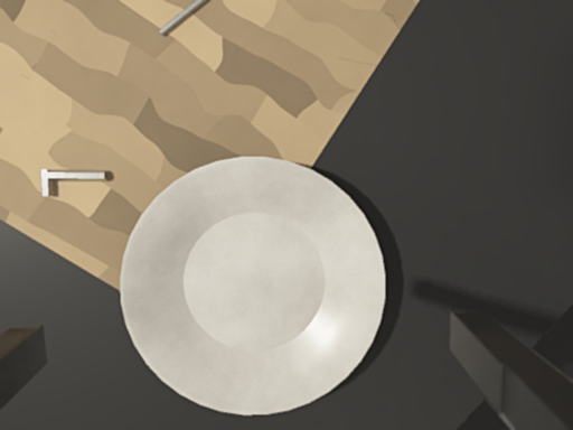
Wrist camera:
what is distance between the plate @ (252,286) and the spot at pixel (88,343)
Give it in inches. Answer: ~4.4 inches
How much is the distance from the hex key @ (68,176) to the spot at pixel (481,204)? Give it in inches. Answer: ~10.1 inches
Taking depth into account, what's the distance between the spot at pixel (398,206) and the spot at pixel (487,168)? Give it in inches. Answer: ~2.4 inches
